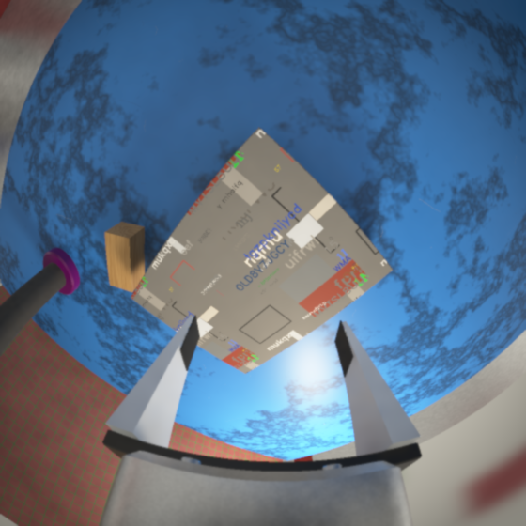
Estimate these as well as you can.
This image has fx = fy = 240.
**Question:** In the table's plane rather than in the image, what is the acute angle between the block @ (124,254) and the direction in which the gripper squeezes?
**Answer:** 77 deg

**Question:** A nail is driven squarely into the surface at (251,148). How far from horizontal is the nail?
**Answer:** 90 deg

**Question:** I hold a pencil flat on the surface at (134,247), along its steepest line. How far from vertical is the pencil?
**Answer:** 0 deg

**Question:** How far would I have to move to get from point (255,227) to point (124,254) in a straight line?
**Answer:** 173 millimetres

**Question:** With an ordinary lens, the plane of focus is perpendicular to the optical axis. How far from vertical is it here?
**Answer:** 62 deg

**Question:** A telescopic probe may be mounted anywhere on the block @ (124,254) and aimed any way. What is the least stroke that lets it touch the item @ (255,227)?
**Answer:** 12 millimetres

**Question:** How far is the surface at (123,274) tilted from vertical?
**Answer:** 90 deg

